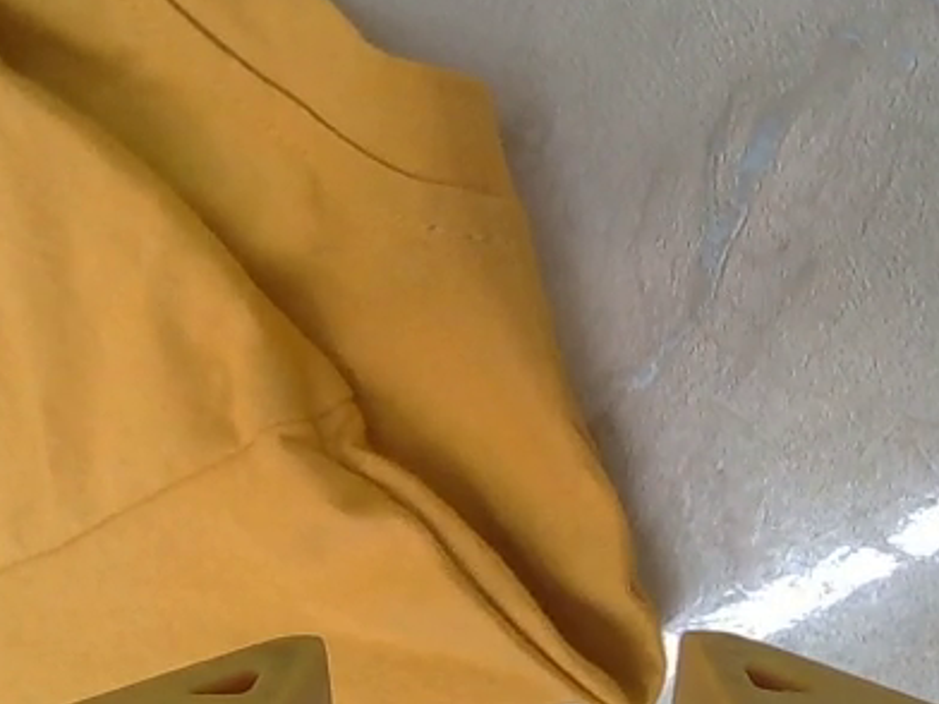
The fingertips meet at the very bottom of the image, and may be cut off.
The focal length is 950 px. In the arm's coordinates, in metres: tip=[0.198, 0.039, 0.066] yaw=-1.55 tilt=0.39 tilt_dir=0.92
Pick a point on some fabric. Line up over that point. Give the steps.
Fabric: at (144, 334)
Where the gripper would land: (610, 493)
Error right in the image ≈ -0.077 m
Error up in the image ≈ 0.020 m
Image right, in the arm's axes = (cos(yaw), sin(yaw)) = (cos(-1.55), sin(-1.55)) = (0.021, -1.000)
Image up, in the arm's axes = (-sin(yaw), cos(yaw)) = (1.000, 0.021)
Move = error right × image right + error up × image up = -0.077 × (0.021, -1.000) + 0.020 × (1.000, 0.021) = (0.018, 0.077) m
Target = tip + move = (0.198, 0.039) + (0.018, 0.077) = (0.216, 0.116) m
Length of the move = √(0.018² + 0.077²) = 0.079 m
Already lined up (within 0.02 m)? 0.079 ≥ 0.02, so no
